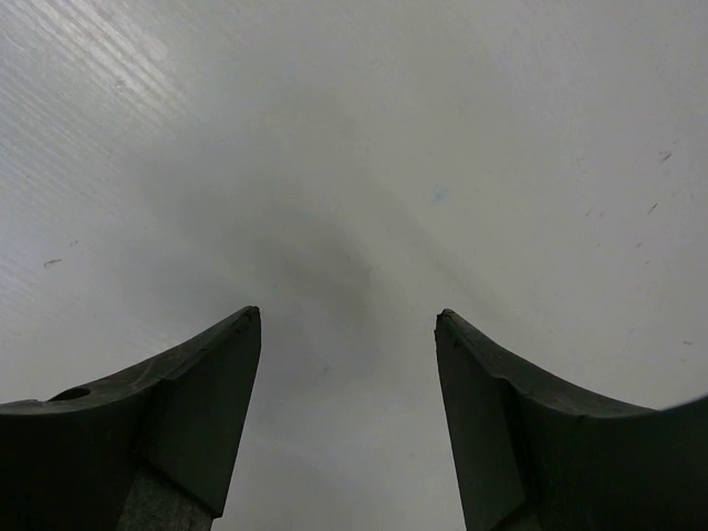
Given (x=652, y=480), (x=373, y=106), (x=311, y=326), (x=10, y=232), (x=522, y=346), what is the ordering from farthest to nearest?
(x=522, y=346)
(x=311, y=326)
(x=373, y=106)
(x=10, y=232)
(x=652, y=480)

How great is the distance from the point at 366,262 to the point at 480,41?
13.6cm

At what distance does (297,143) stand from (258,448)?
17.4cm

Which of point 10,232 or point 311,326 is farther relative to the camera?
point 311,326

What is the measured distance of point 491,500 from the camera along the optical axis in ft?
0.275

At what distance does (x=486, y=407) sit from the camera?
8.7 cm

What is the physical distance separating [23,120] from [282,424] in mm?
193

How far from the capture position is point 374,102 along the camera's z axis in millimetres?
222

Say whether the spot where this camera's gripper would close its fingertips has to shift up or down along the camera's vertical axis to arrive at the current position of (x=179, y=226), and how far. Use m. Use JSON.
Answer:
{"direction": "up", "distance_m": 0.036}

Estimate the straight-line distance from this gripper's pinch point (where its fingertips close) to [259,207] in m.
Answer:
0.093

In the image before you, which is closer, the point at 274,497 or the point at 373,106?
the point at 373,106

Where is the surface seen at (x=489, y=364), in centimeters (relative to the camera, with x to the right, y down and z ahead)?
(2.7, 2.2, 9.4)

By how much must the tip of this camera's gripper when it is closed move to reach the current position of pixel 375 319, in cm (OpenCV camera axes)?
(1.3, 1.4, 10.7)

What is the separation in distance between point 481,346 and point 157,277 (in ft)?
0.533

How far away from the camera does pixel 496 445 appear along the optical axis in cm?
8.1

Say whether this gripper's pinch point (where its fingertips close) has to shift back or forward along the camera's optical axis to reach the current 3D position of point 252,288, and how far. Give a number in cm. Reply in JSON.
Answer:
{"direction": "forward", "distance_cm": 7.5}

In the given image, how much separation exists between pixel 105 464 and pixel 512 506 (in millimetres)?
65

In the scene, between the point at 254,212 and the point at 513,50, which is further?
the point at 513,50

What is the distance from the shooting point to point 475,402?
0.097m

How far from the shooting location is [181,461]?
0.087m

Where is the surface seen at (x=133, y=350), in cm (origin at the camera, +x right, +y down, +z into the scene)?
(-11.3, 4.3, 21.1)

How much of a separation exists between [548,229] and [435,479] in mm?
193

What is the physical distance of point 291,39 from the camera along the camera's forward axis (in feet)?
0.655

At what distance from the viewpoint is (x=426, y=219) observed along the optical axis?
9.89 inches

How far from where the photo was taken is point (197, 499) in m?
0.094

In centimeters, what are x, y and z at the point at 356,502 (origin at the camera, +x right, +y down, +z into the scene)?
(-0.5, 16.2, 29.0)

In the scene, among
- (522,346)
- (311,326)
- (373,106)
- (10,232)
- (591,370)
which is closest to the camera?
(10,232)
